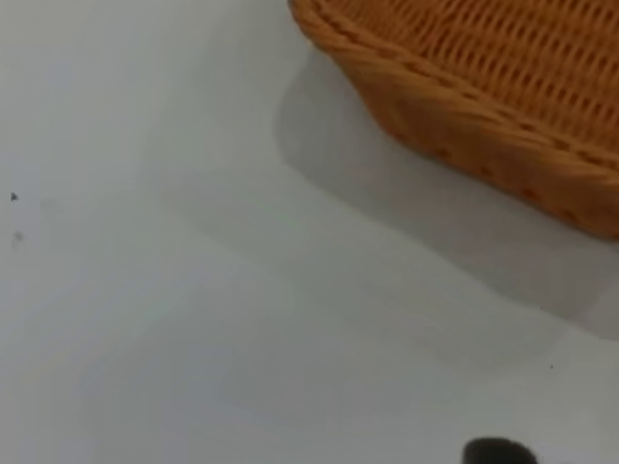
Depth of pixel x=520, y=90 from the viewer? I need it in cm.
49.0
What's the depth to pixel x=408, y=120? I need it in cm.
45.4
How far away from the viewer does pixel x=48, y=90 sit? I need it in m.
0.517
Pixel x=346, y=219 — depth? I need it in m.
0.478
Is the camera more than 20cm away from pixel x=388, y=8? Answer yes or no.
yes
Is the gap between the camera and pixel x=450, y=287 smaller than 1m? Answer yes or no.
yes
